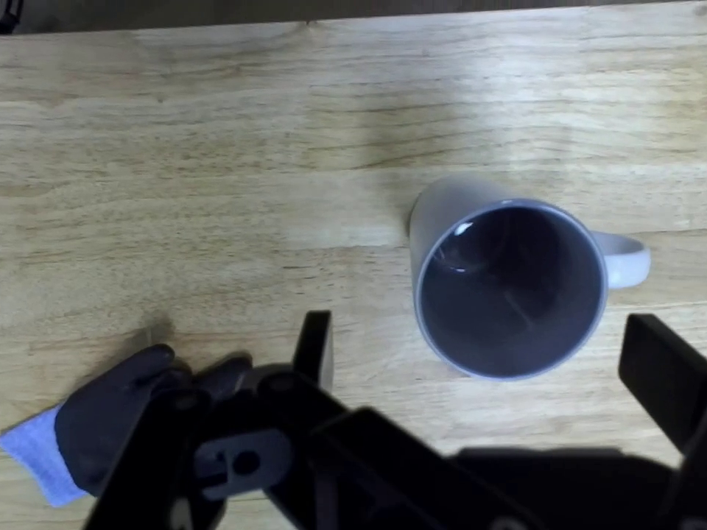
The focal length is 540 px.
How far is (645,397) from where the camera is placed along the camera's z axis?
143 millimetres

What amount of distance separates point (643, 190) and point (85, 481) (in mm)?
437

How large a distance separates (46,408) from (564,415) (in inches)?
14.92

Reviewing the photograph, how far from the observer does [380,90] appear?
1.075 ft

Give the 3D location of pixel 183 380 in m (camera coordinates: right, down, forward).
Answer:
(-0.117, 0.080, 0.379)

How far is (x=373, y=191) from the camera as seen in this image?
347 mm

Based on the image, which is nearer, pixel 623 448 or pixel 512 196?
pixel 512 196

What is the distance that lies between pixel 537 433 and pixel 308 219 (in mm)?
234

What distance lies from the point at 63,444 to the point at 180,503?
14.55 inches

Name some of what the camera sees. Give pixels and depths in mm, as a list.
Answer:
- cup (512, 288): 309 mm
- glove (98, 424): 385 mm

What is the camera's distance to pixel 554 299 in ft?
0.882

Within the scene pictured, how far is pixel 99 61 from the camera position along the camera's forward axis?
32.8 cm

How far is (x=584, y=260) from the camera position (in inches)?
9.37

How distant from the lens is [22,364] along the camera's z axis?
39.2 centimetres

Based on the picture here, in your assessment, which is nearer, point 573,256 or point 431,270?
point 573,256

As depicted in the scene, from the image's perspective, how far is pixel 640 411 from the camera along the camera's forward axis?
0.392 meters

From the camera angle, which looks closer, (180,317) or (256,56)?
(256,56)

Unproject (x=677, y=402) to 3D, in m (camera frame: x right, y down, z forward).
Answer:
(0.079, 0.033, 0.128)
